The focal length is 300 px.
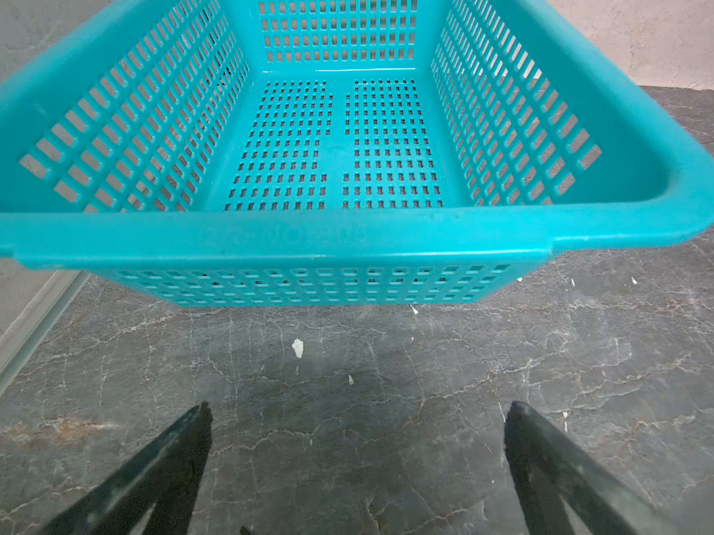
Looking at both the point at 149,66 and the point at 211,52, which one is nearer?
the point at 149,66

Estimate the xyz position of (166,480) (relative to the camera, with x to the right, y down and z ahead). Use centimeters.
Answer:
(-4.8, 5.0, 7.7)

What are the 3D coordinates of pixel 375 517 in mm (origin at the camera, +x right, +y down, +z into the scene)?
(8, 99, 131)

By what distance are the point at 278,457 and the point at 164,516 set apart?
68 mm

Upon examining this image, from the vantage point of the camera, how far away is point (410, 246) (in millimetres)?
77

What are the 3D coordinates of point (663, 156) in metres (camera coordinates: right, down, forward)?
(0.098, -0.033, 0.094)

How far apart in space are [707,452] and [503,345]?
0.307 feet

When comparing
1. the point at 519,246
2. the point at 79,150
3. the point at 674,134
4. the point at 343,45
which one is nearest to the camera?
the point at 519,246

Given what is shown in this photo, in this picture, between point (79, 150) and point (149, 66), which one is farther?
point (149, 66)

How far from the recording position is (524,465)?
0.087m

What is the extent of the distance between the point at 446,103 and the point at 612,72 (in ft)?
0.521

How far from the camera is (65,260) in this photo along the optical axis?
7.7 cm

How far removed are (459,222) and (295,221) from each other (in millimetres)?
44

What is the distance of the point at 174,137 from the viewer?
20.3cm

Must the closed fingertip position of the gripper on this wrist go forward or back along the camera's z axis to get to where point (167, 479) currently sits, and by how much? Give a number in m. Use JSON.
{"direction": "back", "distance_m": 0.019}

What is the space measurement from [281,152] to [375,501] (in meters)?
0.242

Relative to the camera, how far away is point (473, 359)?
0.166 m

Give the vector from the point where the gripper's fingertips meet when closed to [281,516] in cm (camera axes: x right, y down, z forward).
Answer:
(-3.3, 5.3, 3.5)

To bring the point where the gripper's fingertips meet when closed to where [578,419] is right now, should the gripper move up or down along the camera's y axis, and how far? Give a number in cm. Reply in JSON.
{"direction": "down", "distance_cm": 2.3}

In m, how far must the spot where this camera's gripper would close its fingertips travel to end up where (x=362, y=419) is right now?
0.059

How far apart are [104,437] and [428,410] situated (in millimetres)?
159

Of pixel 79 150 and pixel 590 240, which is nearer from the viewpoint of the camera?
pixel 590 240

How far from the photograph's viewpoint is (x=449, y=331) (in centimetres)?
17.5

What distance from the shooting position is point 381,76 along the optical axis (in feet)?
1.086

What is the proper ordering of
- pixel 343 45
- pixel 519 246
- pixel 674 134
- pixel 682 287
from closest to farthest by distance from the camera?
pixel 519 246
pixel 674 134
pixel 682 287
pixel 343 45

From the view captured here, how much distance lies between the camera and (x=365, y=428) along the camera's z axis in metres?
0.149

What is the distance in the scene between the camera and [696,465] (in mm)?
139
